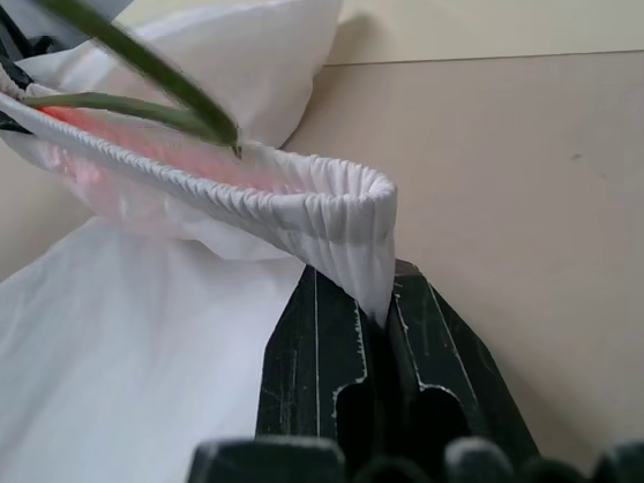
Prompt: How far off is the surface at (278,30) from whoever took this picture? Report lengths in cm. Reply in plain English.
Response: From where the picture was taken, the surface at (278,30) is about 20.8cm away.

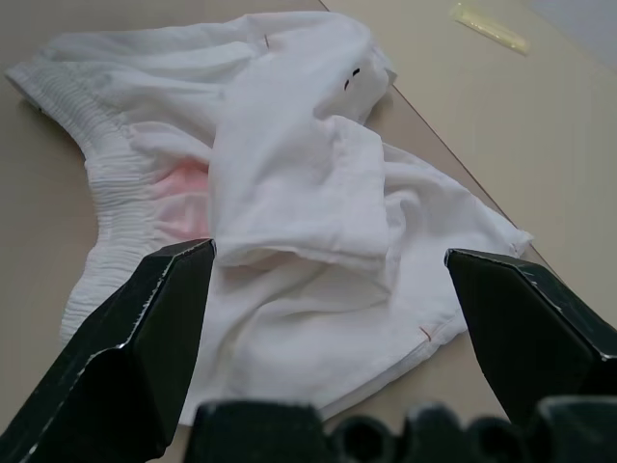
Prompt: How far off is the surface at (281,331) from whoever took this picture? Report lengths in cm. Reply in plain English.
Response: From where the picture was taken, the surface at (281,331) is about 15.9cm away.

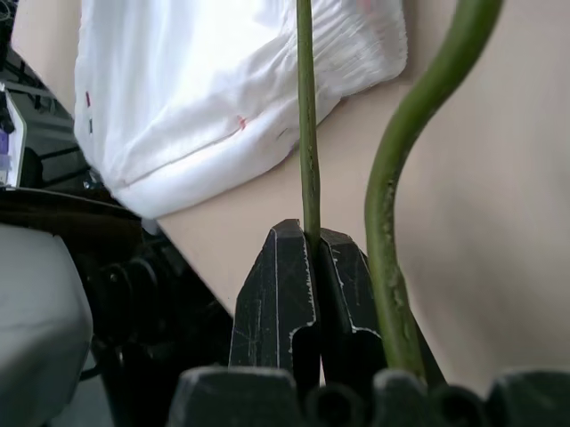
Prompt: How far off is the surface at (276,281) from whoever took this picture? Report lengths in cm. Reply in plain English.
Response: From where the picture was taken, the surface at (276,281) is about 6.5cm away.

